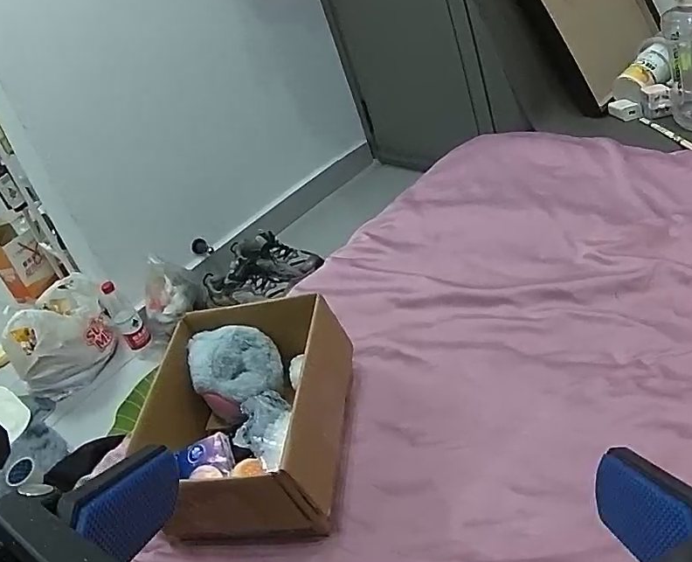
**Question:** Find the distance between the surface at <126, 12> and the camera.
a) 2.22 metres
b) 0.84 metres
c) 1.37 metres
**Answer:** c) 1.37 metres

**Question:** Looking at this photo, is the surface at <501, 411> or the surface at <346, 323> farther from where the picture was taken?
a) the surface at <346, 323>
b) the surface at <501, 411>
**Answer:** a) the surface at <346, 323>

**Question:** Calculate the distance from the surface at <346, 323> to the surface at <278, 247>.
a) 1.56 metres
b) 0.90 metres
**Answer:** b) 0.90 metres

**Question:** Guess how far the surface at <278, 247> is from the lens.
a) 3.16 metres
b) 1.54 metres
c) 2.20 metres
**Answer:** b) 1.54 metres

